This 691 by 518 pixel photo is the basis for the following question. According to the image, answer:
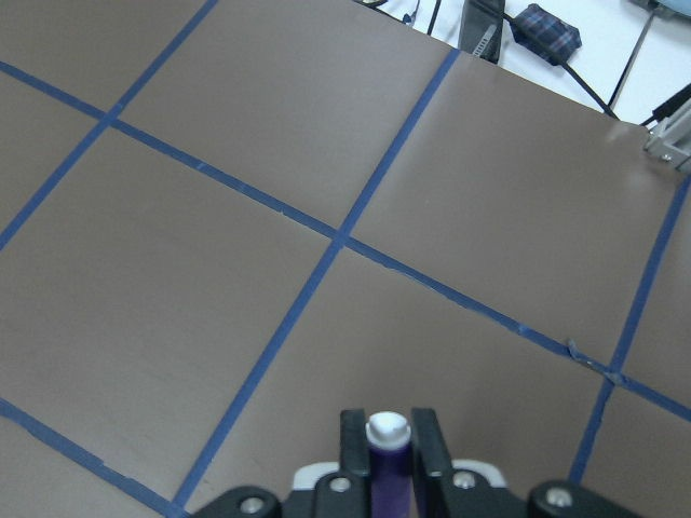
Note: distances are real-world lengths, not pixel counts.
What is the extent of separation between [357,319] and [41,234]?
10.62 inches

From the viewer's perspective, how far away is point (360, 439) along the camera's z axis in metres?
0.131

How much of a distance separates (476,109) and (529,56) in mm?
170

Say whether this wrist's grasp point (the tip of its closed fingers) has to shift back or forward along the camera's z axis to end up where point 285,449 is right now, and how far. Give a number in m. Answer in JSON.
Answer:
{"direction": "forward", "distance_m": 0.204}

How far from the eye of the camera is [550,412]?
383 millimetres

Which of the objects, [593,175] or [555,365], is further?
[593,175]

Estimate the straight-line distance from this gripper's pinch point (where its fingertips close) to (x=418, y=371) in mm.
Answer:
234

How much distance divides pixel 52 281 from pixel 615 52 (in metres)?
0.653

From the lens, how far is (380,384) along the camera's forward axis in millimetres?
384

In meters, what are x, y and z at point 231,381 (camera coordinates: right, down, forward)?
(-0.089, 0.091, 0.379)

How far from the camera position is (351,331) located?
0.397m

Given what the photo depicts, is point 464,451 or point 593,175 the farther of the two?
point 593,175

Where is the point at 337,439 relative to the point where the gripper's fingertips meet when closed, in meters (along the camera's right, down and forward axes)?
(-0.021, 0.074, 0.208)

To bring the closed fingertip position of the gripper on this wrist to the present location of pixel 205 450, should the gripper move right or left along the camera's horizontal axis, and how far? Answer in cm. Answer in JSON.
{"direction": "left", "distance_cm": 11.6}

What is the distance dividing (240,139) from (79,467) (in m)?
0.290

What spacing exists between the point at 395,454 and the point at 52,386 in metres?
0.338

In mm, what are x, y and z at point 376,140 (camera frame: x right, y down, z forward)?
(25, -110, 459)

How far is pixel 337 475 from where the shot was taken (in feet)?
0.381

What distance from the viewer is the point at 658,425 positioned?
0.384m

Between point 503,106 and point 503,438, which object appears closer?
point 503,438

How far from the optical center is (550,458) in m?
0.372

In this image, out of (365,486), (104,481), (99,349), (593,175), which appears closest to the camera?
(365,486)

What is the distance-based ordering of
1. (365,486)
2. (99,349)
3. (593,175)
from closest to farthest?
(365,486), (99,349), (593,175)

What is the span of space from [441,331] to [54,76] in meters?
0.423

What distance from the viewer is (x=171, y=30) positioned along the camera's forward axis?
19.32 inches

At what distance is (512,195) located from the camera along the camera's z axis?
44.6cm

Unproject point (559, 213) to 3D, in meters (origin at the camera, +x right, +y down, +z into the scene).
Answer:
(0.187, -0.042, 0.443)
